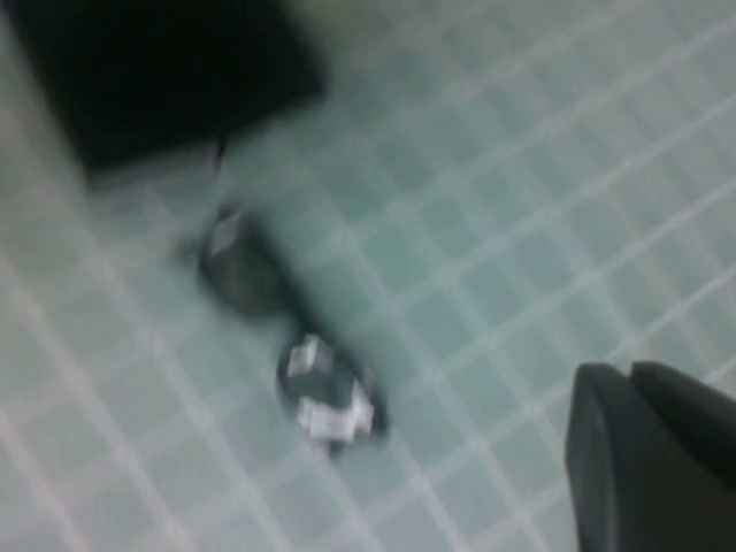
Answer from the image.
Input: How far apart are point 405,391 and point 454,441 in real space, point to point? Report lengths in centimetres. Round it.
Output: 4 centimeters
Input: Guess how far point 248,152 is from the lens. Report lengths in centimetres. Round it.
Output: 40 centimeters
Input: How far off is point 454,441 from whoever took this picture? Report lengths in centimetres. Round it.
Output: 39 centimeters
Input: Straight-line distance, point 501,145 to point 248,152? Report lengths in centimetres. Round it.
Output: 16 centimeters
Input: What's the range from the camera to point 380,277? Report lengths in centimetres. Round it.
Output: 40 centimeters
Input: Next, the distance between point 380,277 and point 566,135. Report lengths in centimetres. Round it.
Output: 16 centimeters
